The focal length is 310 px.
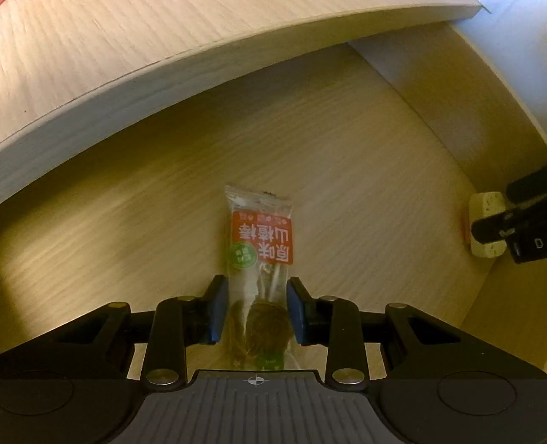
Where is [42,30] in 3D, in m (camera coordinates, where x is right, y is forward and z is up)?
(-0.067, 0.060, 0.056)

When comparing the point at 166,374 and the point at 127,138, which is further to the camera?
the point at 127,138

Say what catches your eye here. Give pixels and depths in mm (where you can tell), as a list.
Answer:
- wooden tabletop (93, 36): 64 mm
- cream plastic toy (489, 203): 226 mm
- open drawer (153, 200): 178 mm
- clear snack packet (260, 242)

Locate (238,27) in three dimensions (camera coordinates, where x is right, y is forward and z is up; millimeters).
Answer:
(-9, 78, 56)

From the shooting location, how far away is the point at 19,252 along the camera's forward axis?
14.1 cm

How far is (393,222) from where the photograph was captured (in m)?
0.226

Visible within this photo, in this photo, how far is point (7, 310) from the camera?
5.05 inches

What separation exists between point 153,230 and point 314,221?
10.1 cm

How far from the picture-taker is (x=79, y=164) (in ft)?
0.555

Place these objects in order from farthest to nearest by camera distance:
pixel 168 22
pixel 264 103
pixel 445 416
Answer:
pixel 264 103 > pixel 168 22 > pixel 445 416

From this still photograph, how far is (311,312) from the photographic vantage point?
0.105 metres

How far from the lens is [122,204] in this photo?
0.172 m

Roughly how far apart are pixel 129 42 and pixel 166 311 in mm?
78

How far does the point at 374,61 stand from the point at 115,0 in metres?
0.281

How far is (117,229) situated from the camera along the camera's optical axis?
0.546 feet

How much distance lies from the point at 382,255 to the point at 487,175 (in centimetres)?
16.1

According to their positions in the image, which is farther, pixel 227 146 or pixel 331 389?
pixel 227 146

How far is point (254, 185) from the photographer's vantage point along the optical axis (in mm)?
201
